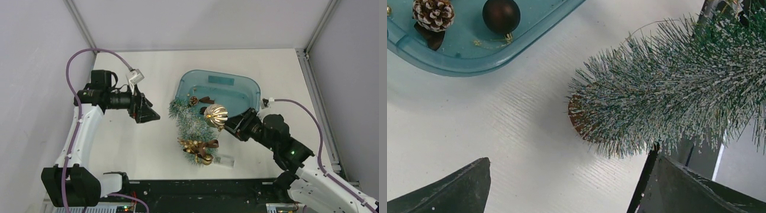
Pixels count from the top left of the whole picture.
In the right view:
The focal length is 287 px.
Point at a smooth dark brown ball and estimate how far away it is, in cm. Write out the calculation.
Location: (501, 14)
Edges: (482, 15), (520, 15)
Size in the image = 520 - 482 = 38 px
True size ≈ 4.6 cm
Distance = focal length * true size / size in the image = 287 * 4.6 / 38 = 34.7 cm
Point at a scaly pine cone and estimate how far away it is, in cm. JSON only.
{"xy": [432, 11], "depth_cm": 32.1}
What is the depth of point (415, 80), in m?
0.33
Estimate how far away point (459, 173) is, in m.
0.12
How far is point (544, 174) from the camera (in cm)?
37.2
